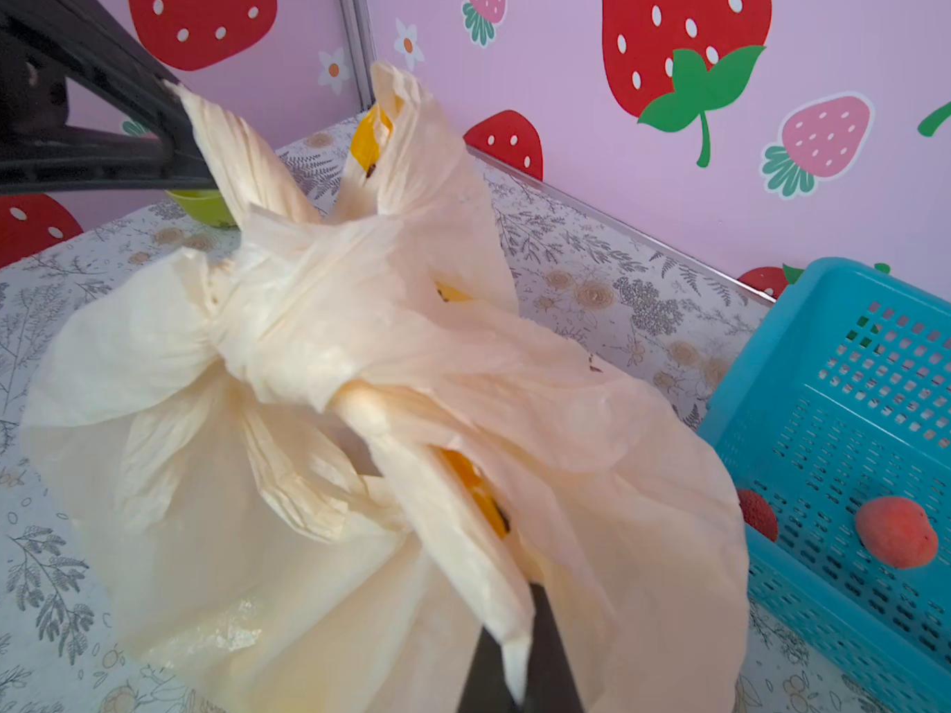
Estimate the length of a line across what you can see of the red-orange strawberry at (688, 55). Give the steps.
Real size: about 15.7 cm
Opposite edges: (603, 55), (758, 55)
Size in the image = 758 - 603 = 155 px
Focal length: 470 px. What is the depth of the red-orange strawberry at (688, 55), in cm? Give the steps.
Distance = focal length * real size / size in the image = 470 * 15.7 / 155 = 47.6 cm
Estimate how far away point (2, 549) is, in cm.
31.6
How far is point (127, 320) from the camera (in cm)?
11.6
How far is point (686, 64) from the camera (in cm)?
46.0
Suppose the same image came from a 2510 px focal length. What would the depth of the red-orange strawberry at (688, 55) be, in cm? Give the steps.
Distance = focal length * real size / size in the image = 2510 * 15.7 / 155 = 254.2 cm
